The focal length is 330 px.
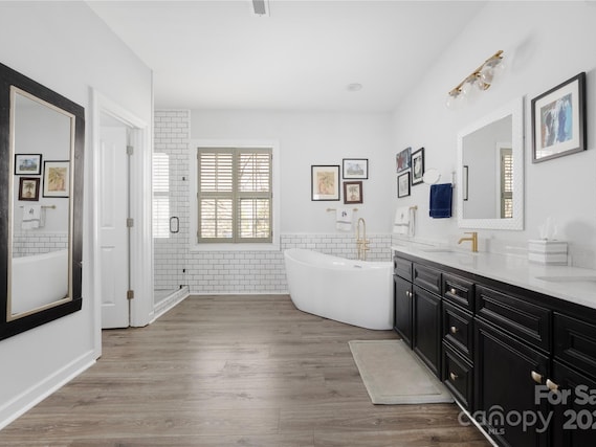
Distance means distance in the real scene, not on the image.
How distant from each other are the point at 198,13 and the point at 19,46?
1.32 meters

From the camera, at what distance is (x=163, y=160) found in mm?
5229

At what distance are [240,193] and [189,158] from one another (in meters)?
0.99

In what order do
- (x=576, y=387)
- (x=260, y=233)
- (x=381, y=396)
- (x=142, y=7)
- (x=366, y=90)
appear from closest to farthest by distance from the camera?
1. (x=576, y=387)
2. (x=381, y=396)
3. (x=142, y=7)
4. (x=366, y=90)
5. (x=260, y=233)

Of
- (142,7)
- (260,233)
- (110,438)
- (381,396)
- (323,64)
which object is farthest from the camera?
(260,233)

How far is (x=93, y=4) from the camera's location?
271 centimetres

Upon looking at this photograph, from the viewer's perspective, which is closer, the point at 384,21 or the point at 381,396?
the point at 381,396

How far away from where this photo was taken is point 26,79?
2.10 metres

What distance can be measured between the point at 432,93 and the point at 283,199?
263cm

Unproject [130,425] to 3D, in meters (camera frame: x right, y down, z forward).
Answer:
(-0.98, 1.18, 1.94)

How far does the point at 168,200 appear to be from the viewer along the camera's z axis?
5207mm

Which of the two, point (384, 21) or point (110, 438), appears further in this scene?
point (384, 21)

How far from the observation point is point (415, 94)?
4254 mm

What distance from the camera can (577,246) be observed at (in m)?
1.78

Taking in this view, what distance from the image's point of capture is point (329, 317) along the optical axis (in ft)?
12.8

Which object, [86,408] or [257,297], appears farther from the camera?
[257,297]

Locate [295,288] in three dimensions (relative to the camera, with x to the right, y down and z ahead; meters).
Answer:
(-0.02, 0.86, 4.34)

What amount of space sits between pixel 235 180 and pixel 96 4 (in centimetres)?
285

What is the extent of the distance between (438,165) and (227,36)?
2530 millimetres

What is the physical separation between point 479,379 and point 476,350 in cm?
15

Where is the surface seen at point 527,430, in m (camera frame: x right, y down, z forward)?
(0.96, 0.87, 1.34)

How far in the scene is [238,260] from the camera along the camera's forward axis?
5.27 meters

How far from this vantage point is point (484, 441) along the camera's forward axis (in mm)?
1727
